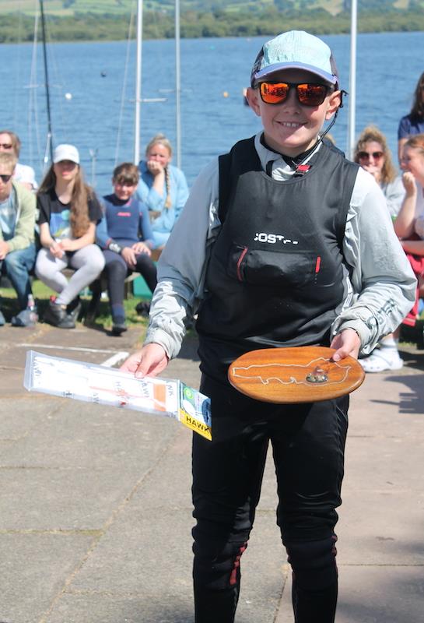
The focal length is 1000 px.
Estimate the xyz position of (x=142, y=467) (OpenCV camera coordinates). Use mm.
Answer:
(-352, 793, 5086)

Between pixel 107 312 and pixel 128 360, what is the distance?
21.6ft

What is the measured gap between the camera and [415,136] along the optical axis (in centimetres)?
762

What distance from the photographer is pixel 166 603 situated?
361 centimetres

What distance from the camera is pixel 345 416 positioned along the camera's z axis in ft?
9.65

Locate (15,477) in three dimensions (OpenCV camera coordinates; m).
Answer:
(-0.97, 0.82, 4.95)

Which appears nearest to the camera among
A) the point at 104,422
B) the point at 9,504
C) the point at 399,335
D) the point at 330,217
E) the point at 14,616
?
the point at 330,217

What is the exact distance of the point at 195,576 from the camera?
2.98m

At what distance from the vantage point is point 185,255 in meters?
2.96

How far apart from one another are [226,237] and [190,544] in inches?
67.8

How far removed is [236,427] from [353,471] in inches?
90.7

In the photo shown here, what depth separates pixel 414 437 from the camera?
18.3ft

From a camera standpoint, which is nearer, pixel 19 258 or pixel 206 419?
pixel 206 419

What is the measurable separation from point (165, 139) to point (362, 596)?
7.19m

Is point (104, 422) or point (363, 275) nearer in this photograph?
point (363, 275)

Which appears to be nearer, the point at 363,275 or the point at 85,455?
the point at 363,275

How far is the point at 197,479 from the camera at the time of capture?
2951 millimetres

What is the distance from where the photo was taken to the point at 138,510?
4.49m

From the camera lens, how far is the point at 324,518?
9.50 ft

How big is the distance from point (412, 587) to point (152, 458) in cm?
186

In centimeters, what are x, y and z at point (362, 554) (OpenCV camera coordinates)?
(61, 98, 403)

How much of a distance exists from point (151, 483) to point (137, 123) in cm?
1061

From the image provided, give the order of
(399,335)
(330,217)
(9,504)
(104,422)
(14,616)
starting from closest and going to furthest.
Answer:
1. (330,217)
2. (14,616)
3. (9,504)
4. (104,422)
5. (399,335)
